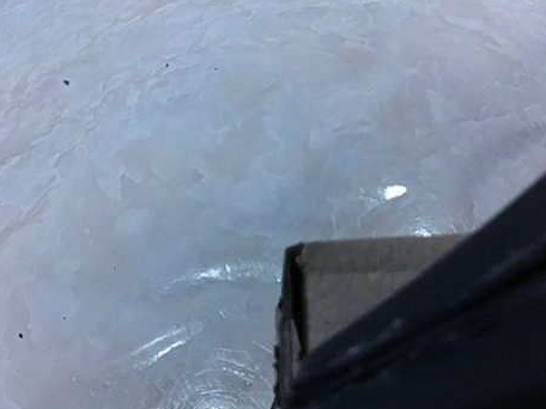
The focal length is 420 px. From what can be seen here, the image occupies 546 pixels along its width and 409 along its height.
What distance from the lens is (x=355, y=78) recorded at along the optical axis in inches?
8.25

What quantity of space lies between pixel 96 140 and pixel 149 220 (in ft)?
0.203

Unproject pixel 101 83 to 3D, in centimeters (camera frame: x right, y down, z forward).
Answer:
(-10.1, -7.0, 22.7)

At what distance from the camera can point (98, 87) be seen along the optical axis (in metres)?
0.225

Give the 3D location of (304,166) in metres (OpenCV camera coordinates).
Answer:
(0.014, -0.016, 0.181)

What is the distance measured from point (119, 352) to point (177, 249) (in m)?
0.047

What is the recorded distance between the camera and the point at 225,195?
176 millimetres

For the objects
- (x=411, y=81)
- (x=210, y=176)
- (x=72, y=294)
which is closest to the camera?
(x=72, y=294)

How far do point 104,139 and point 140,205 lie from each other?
49 mm

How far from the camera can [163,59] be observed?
23.3 cm

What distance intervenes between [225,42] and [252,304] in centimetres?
15.8

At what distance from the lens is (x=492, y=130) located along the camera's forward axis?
184 millimetres

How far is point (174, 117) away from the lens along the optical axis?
204 mm

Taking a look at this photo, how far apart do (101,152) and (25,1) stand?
244mm

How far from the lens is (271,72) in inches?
8.56

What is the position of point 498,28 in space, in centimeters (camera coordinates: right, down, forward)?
(14.6, -11.6, 23.2)

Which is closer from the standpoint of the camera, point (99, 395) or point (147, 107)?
point (99, 395)

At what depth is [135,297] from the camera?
0.154 m

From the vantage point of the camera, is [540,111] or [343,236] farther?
[540,111]

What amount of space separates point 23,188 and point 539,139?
260 mm

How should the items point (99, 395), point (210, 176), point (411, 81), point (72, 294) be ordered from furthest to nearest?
point (411, 81) → point (210, 176) → point (72, 294) → point (99, 395)

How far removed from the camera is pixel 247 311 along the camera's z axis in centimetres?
14.8
